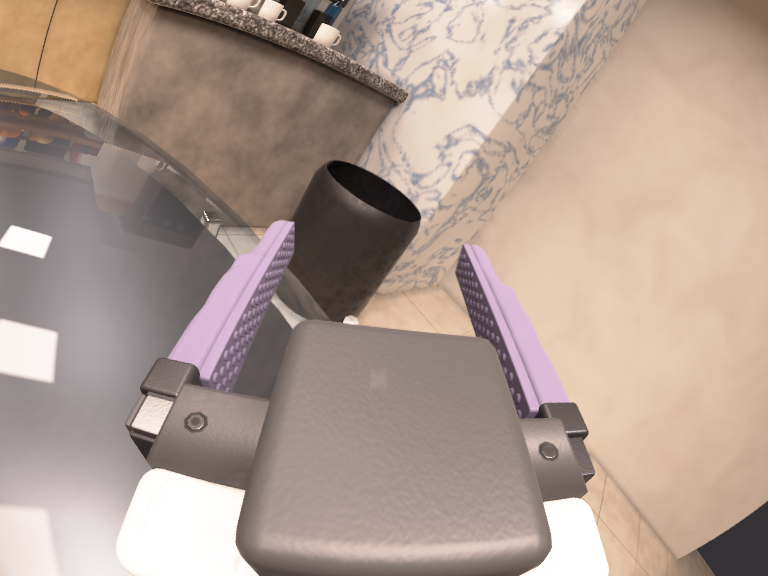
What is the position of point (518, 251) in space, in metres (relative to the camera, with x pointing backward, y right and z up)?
(-2.033, 0.825, 0.224)

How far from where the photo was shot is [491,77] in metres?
1.313

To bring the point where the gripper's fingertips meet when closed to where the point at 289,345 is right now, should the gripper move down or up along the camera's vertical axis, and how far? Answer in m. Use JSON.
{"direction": "down", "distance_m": 0.027}

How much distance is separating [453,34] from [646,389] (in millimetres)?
2194

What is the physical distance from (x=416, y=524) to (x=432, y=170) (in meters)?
1.640

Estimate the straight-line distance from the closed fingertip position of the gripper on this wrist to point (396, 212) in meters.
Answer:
1.450

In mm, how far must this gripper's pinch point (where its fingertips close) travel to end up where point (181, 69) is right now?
1221

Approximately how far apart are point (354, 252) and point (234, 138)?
2.272ft

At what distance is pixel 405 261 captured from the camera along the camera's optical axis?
1.771 metres

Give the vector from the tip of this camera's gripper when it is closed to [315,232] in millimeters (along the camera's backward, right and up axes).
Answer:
(-1067, -244, 180)

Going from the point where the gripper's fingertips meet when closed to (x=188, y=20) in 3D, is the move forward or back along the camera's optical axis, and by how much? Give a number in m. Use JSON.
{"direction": "forward", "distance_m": 0.597}

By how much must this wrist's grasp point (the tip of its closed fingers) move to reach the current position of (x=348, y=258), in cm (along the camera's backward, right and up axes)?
(-108.3, -12.4, 8.6)

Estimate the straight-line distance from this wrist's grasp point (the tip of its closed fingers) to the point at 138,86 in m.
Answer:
1.222

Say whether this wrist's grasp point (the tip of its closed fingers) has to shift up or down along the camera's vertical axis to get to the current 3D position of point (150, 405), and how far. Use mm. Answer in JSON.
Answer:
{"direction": "down", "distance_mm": 46}

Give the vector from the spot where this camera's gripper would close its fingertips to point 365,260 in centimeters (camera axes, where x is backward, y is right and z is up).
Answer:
(-110.2, -6.4, 8.0)

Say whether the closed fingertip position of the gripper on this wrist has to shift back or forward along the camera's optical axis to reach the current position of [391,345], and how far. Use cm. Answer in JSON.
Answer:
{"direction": "back", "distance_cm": 12.0}

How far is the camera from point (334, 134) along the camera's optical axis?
1566mm

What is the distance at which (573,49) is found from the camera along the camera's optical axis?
3.996 ft

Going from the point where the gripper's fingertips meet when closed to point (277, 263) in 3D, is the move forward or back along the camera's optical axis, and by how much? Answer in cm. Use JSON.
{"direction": "back", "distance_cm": 3.4}

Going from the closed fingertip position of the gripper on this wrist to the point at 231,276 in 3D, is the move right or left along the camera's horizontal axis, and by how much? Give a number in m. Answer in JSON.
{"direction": "left", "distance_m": 0.049}
